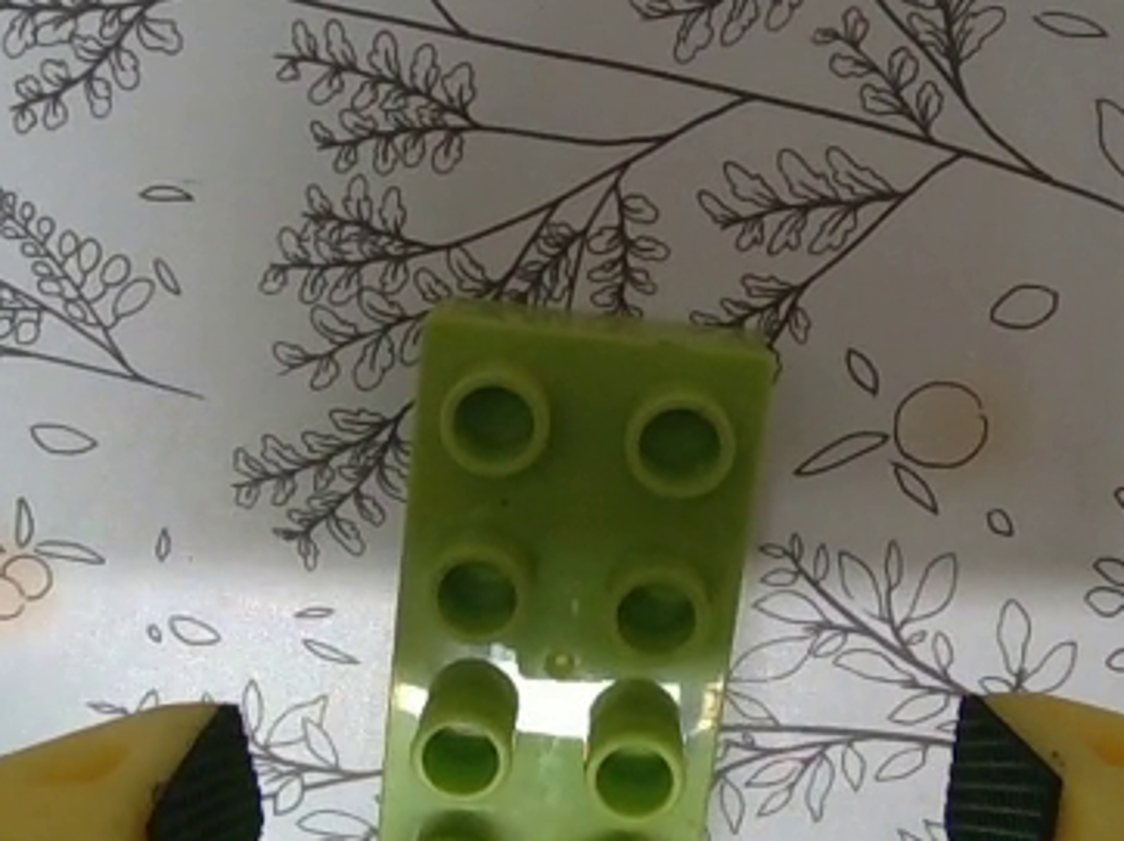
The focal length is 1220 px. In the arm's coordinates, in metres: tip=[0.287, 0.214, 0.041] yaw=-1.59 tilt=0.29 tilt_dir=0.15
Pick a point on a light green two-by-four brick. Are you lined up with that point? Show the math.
Light green two-by-four brick: at (575, 637)
Spot straight below the gripper: (611, 655)
Error right in the picture ≈ -0.003 m
Error up in the picture ≈ 0.001 m
Picture right, in the arm's axes = (cos(yaw), sin(yaw)) = (cos(-1.59), sin(-1.59)) = (-0.019, -1.000)
Picture up, in the arm's axes = (-sin(yaw), cos(yaw)) = (1.000, -0.019)
Move = error right * picture right + error up * picture up = -0.003 * (-0.019, -1.000) + 0.001 * (1.000, -0.019) = (0.001, 0.003) m
New position = tip + move = (0.287, 0.214) + (0.001, 0.003) = (0.288, 0.217) m
Length of the move = sqrt(0.001^2 + 0.003^2) = 0.003 m
Lined up (within 0.02 m)? 0.003 < 0.02, so yes
